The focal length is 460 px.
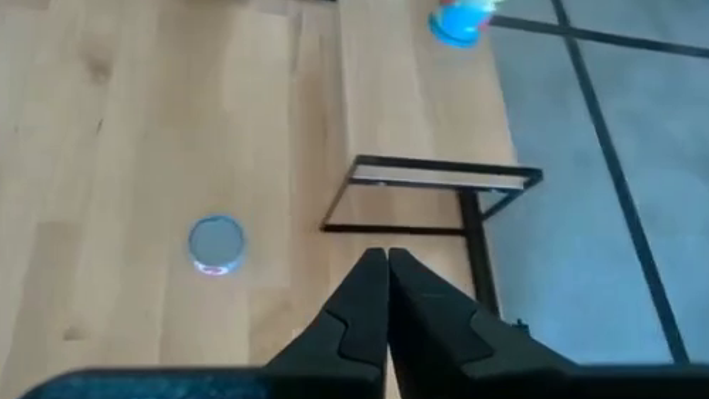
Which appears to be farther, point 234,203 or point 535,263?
point 535,263

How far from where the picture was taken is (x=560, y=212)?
176.3 centimetres

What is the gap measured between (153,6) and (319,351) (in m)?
0.728

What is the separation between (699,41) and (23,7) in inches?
117.71

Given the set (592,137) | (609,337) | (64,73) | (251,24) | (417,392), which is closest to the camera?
(417,392)

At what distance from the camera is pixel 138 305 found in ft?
1.612

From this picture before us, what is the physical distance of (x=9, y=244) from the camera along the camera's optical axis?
479mm

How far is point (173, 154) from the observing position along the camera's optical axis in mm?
572

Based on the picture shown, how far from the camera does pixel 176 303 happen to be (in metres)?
0.504

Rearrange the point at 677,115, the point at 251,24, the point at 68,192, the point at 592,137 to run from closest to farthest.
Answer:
the point at 68,192 < the point at 251,24 < the point at 592,137 < the point at 677,115

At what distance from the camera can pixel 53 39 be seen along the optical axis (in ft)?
1.939

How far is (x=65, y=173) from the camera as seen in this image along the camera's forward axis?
0.526 m

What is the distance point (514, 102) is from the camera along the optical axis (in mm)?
1922

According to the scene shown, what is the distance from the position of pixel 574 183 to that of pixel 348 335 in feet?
6.491

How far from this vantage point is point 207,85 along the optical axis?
62.6cm

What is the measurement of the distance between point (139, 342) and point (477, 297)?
0.409 m

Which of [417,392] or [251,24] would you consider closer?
[417,392]

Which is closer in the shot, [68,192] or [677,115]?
[68,192]

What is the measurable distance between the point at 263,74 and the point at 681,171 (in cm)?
208.3

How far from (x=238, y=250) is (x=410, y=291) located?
455 mm

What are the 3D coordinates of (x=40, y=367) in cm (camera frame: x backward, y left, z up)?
(-44.4, 31.4, -16.7)

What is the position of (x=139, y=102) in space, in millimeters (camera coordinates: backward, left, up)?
(-588, 282, 127)

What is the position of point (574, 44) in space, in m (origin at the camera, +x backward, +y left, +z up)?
(-2.179, -1.043, 0.732)
